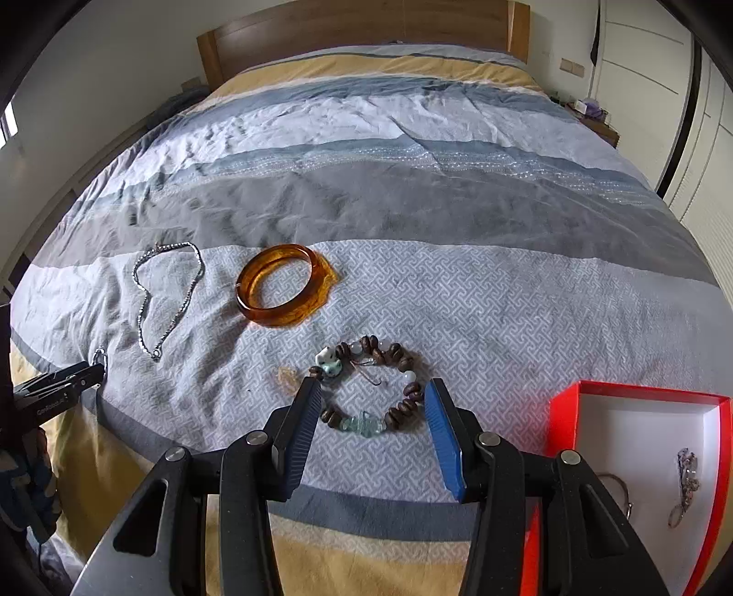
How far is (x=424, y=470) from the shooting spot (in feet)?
0.44

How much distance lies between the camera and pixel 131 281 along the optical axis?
23.4 cm

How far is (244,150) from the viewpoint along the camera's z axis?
1.346 ft

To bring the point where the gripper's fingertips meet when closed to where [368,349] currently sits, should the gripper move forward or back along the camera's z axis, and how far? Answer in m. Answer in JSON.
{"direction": "forward", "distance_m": 0.041}

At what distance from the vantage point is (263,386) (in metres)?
0.17

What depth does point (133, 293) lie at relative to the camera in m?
0.22

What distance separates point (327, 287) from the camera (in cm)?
20.7

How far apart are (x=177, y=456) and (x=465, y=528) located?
0.457ft

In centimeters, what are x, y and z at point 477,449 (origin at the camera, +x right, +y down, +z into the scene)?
(3.1, 4.0, 7.3)

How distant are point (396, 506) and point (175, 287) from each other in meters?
0.26

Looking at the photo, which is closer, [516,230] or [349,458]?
[349,458]

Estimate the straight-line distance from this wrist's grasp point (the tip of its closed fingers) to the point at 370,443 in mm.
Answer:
38

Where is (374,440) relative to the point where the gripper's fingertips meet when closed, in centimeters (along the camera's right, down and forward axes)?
(-0.1, 3.4, 1.5)

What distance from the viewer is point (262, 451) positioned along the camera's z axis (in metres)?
0.07

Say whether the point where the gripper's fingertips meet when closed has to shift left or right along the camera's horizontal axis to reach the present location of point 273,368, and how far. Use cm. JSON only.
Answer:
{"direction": "left", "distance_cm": 6.6}

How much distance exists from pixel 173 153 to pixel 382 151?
56.8 cm

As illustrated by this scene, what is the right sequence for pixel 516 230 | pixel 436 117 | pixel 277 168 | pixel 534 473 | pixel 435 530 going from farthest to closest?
1. pixel 436 117
2. pixel 277 168
3. pixel 516 230
4. pixel 435 530
5. pixel 534 473

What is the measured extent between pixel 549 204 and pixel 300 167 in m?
0.31

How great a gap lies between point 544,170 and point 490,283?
0.846 feet

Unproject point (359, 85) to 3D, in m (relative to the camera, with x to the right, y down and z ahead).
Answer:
(-0.040, -0.693, 0.656)

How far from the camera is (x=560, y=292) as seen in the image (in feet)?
0.60

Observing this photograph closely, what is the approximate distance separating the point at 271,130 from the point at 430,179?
15.54 inches

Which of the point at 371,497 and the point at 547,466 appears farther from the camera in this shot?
the point at 371,497

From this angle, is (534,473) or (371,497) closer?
(534,473)

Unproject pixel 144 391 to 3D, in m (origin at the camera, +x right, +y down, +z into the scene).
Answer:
(-0.185, 0.064, 0.166)

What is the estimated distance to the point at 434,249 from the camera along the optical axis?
0.21 metres

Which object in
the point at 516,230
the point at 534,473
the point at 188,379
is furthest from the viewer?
the point at 516,230
